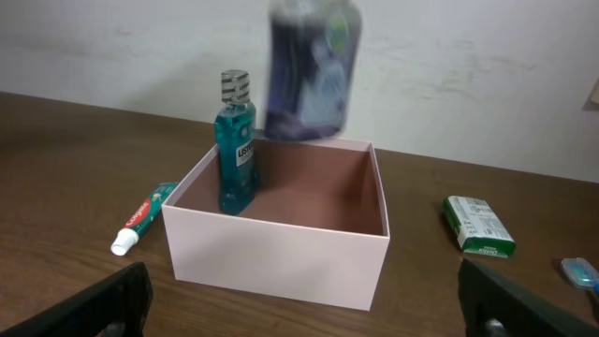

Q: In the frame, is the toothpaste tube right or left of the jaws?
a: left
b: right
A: a
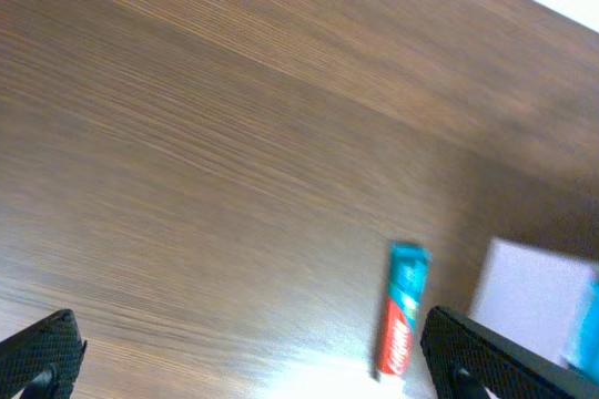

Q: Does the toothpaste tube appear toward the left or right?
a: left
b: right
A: b
